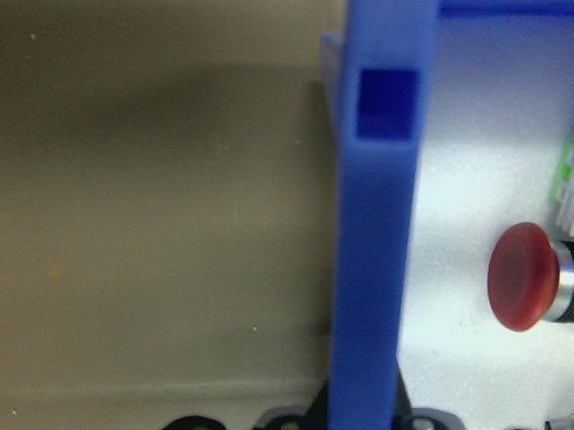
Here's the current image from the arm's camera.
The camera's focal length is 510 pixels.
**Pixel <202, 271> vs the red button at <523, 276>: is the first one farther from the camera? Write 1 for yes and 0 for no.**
1

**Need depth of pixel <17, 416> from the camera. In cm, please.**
About 29.4 centimetres.

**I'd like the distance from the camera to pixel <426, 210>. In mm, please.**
198 millimetres, roughly.

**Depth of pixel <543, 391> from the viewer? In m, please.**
Close to 0.217 metres.

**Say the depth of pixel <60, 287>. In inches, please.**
Around 10.8 inches.

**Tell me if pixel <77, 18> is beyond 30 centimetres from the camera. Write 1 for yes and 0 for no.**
0

